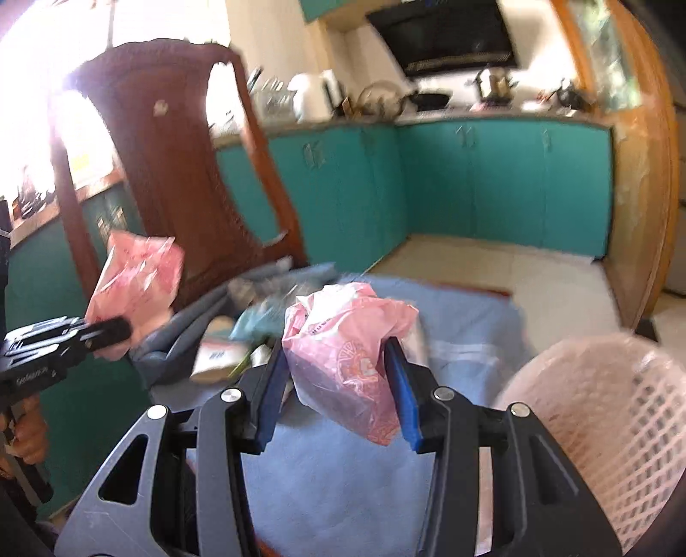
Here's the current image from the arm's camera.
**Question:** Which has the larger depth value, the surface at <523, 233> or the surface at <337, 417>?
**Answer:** The surface at <523, 233> lies farther out.

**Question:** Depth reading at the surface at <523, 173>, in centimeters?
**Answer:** Its depth is about 104.5 cm.

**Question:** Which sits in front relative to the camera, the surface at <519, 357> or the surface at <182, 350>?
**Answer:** The surface at <519, 357>, by the look of it.

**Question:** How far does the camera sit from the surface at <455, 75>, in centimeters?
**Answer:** It's roughly 129.9 cm from the lens.

